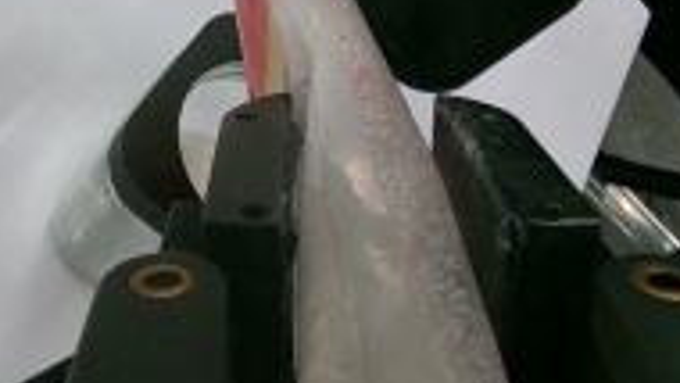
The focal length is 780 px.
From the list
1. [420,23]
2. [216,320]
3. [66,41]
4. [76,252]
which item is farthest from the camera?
[66,41]

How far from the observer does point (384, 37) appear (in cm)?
23.7

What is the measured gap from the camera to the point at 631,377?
7.0cm

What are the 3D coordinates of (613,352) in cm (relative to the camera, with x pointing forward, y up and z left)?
(7.5, -1.5, -2.5)

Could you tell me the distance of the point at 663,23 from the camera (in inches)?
48.25

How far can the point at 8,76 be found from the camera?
27.3cm

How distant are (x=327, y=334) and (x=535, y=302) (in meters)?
0.02

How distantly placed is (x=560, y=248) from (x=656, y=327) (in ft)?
0.04

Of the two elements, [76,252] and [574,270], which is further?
[76,252]

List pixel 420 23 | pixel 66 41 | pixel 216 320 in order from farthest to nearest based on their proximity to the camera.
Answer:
pixel 66 41 → pixel 420 23 → pixel 216 320

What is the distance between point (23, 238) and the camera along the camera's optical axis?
25.9 cm

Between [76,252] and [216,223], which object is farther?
[76,252]

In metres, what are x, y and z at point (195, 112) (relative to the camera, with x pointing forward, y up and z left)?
(0.221, 0.023, 0.042)

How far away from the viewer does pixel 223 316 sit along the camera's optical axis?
0.07m

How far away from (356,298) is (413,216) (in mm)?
12

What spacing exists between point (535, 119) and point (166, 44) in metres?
0.21

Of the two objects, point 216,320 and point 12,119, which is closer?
point 216,320

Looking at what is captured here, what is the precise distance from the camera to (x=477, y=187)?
0.09 m

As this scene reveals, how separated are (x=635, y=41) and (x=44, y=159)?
38.5 cm

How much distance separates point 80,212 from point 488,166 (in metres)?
0.18

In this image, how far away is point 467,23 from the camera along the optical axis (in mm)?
227

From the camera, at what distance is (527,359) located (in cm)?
8.6

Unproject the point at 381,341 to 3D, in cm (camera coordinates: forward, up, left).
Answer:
(8.1, -1.5, -0.4)
